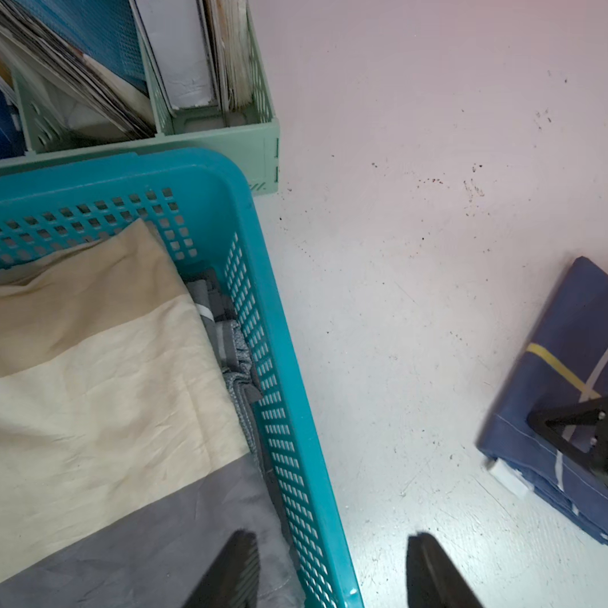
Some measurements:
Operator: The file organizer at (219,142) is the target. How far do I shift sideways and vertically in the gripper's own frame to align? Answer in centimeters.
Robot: left by 7.8 cm and up by 8.1 cm
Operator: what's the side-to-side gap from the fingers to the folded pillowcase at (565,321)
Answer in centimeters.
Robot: right by 23.6 cm
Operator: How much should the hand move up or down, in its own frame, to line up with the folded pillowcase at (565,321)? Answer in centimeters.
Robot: down by 7.1 cm
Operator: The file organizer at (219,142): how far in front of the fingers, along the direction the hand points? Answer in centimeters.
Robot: 24.0 cm
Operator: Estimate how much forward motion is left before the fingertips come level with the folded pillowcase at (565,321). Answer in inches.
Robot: 11.3 in
